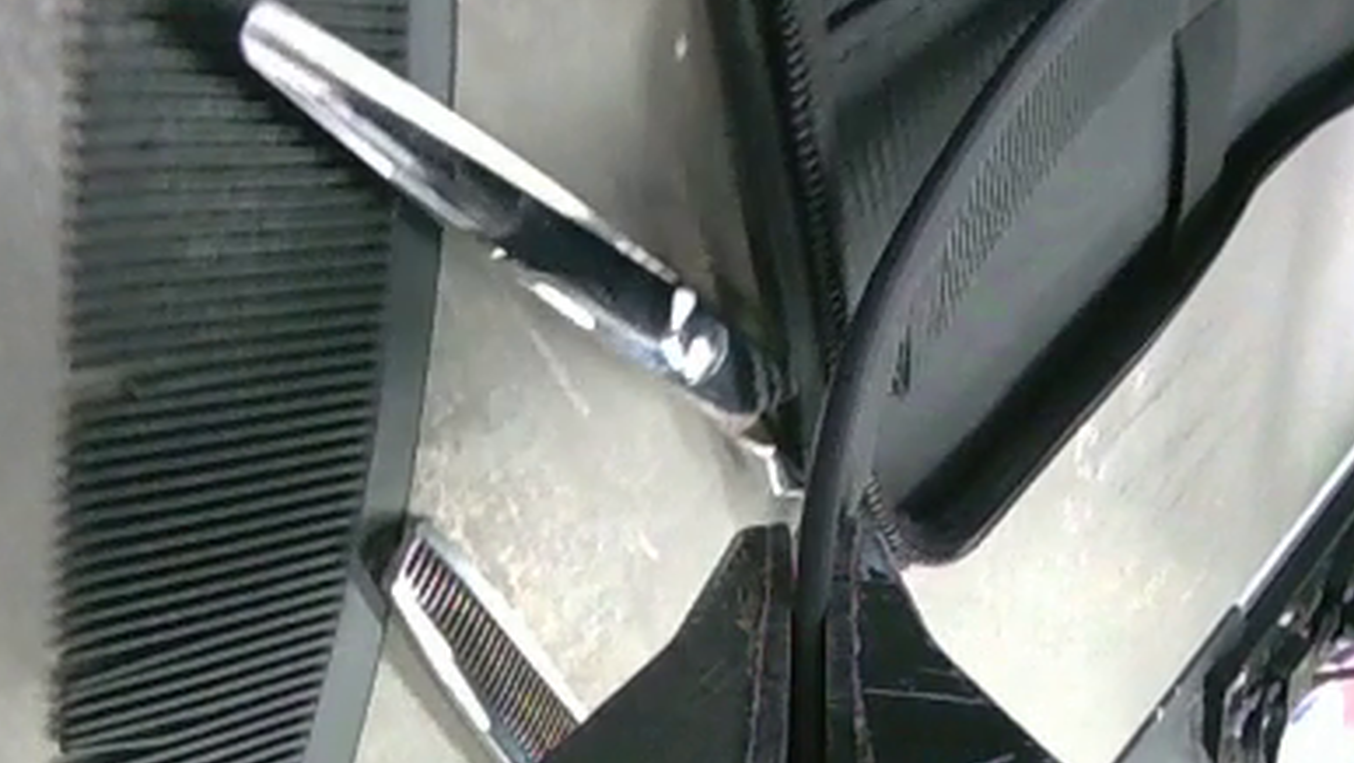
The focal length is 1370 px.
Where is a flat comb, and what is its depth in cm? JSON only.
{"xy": [246, 250], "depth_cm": 12.3}
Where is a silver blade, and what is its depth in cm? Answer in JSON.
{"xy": [488, 208], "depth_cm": 13.2}
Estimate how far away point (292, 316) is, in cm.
12.9
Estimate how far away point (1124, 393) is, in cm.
30.1
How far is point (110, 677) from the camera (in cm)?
13.0
